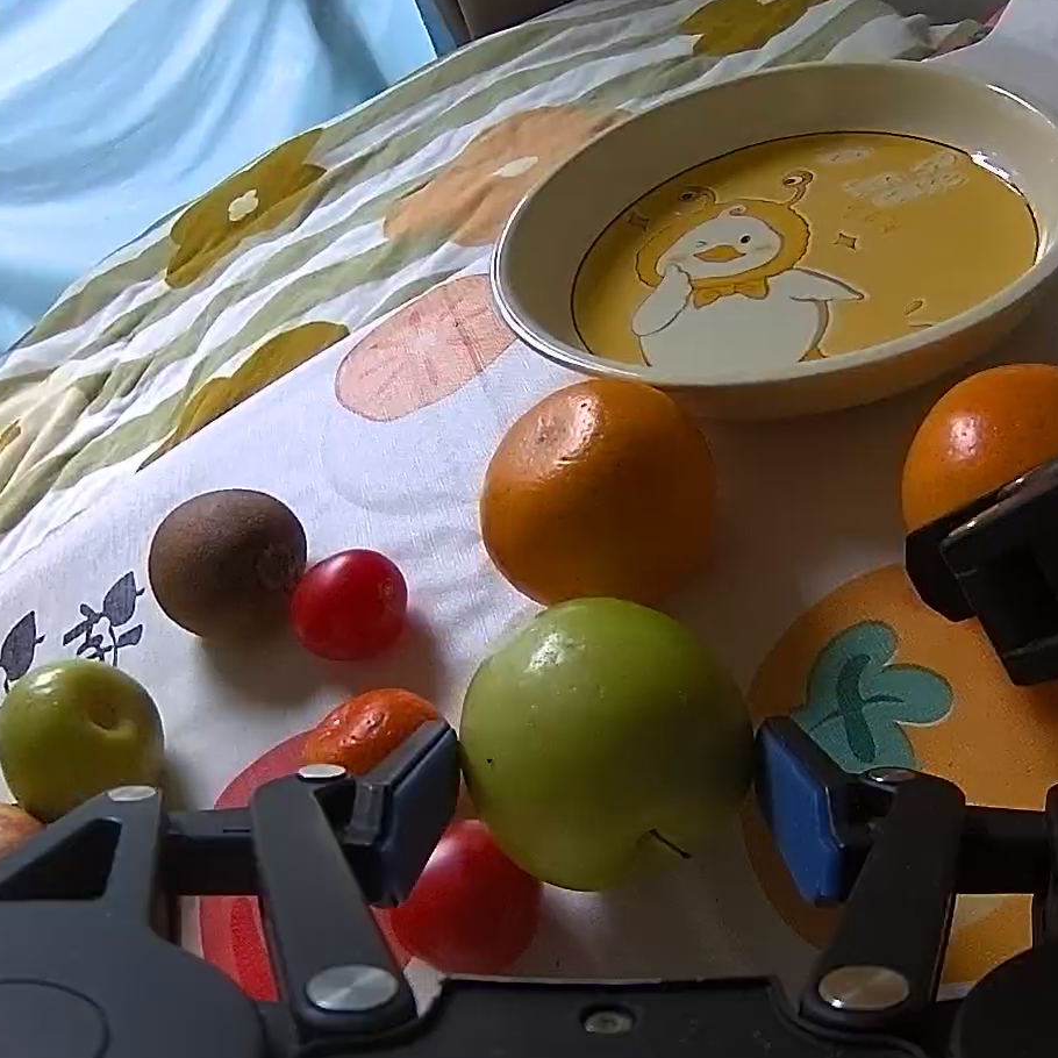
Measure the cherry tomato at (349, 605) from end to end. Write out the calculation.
Real size ≈ 3.0 cm
Edge pixels: (349, 549), (349, 662)
Apparent size = 662 − 549 = 113 px
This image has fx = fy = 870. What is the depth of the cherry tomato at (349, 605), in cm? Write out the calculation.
Distance = focal length × real size / apparent size = 870 × 3.0 / 113 = 23.1 cm
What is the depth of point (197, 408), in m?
0.736
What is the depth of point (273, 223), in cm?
96.8
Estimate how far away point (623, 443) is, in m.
0.194
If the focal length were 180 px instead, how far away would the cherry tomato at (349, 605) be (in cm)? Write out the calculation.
Distance = focal length × real size / apparent size = 180 × 3.0 / 113 = 4.8 cm
